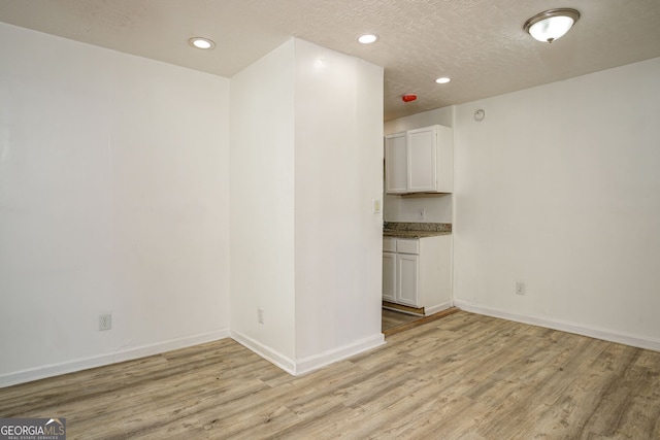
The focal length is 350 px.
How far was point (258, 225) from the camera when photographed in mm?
3031

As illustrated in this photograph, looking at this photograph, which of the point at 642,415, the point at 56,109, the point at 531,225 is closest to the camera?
the point at 642,415

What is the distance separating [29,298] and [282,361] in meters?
1.87

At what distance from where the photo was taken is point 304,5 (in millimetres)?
2188

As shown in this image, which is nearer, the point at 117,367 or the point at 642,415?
the point at 642,415

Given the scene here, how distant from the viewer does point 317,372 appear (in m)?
2.66

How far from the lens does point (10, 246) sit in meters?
2.45

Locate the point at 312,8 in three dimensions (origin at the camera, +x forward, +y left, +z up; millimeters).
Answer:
(2223, 108, 1340)

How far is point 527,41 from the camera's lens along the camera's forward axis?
270cm

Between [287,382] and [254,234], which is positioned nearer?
[287,382]

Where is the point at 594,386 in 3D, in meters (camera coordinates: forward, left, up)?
(2.42, -1.83, -1.15)

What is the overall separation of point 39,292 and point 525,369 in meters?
3.67

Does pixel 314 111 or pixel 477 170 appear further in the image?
pixel 477 170

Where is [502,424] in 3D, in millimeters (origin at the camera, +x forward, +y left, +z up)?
(2004, -987, -1167)

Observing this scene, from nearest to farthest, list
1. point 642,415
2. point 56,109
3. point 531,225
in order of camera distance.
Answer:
point 642,415, point 56,109, point 531,225

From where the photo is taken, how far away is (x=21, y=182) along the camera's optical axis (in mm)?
2484

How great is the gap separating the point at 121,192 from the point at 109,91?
0.81 metres

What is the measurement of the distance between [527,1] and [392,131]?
2904 millimetres

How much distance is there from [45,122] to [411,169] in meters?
3.56

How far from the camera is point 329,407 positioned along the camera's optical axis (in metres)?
2.17

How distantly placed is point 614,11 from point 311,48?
6.64 ft

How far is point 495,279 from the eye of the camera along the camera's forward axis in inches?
161

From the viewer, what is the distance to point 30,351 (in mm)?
2508
